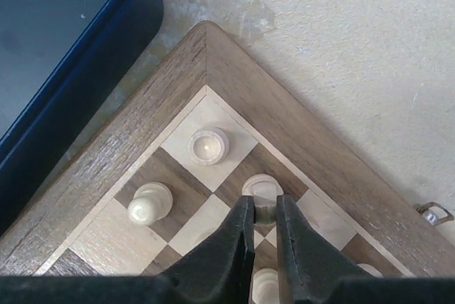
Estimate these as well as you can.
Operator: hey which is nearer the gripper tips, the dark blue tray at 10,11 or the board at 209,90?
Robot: the board
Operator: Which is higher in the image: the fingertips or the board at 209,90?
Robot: the board at 209,90
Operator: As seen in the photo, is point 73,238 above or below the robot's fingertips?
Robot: below
